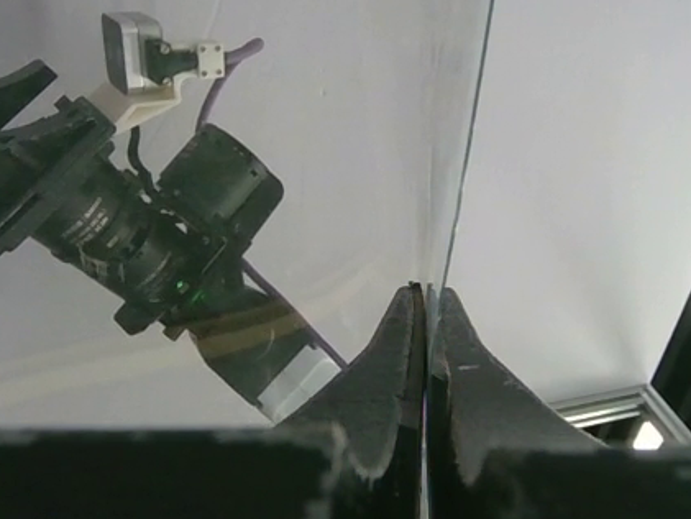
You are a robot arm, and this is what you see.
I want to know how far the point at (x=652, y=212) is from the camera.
844 mm, roughly.
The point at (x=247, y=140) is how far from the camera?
It's 648 mm away.
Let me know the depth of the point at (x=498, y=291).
Somewhere near 847 mm.
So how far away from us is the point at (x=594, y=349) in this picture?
About 968 mm from the camera.
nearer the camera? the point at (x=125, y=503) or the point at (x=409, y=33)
The point at (x=125, y=503).
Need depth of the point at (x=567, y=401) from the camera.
Close to 1017 mm.
